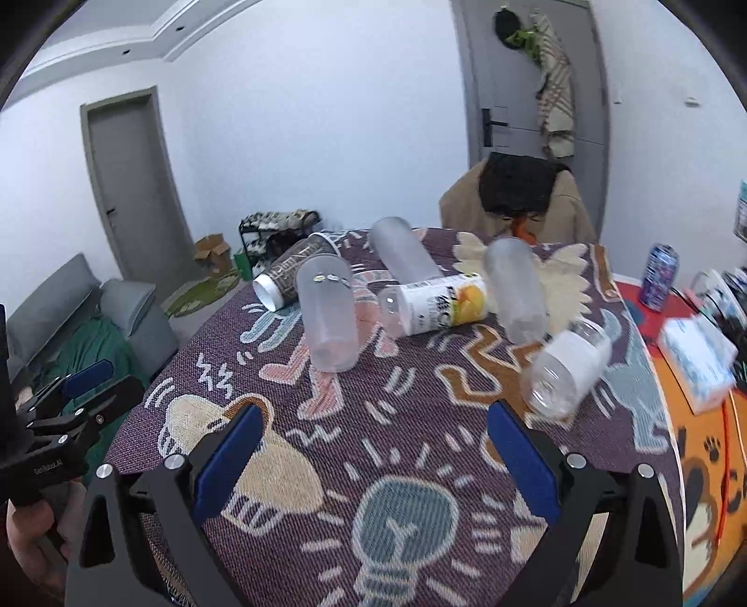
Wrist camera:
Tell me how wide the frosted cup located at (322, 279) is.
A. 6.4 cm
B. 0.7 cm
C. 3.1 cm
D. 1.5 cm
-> A. 6.4 cm
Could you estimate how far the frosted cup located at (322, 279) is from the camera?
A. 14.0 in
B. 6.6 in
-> A. 14.0 in
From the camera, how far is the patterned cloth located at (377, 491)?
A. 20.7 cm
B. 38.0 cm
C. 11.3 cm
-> A. 20.7 cm
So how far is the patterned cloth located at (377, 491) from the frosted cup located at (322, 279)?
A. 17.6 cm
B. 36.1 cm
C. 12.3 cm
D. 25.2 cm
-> D. 25.2 cm
